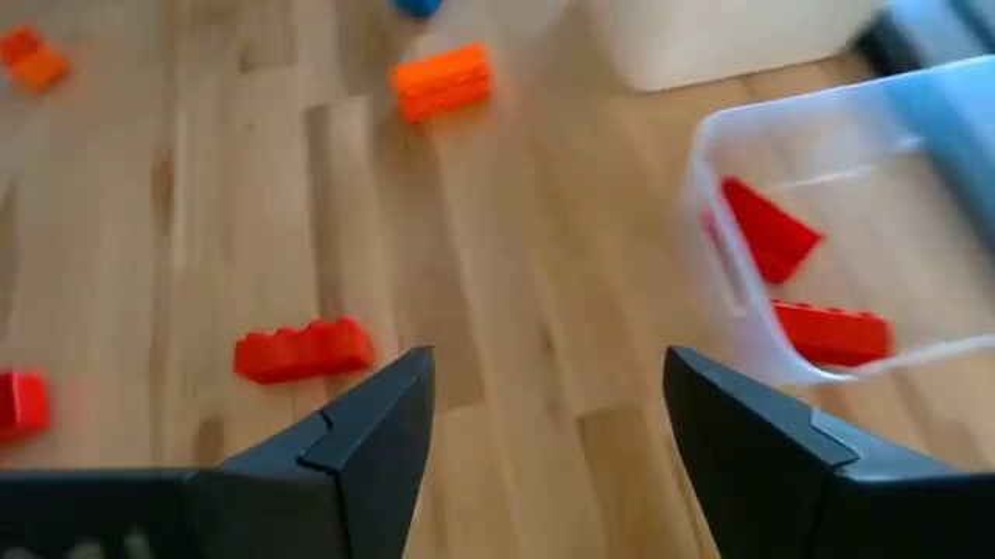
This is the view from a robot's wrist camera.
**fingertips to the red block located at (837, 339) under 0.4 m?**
yep

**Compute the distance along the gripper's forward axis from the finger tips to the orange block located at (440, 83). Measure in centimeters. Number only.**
26.0

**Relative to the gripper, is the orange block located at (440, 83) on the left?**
yep

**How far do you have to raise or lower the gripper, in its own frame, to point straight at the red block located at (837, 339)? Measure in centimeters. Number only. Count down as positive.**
6.3

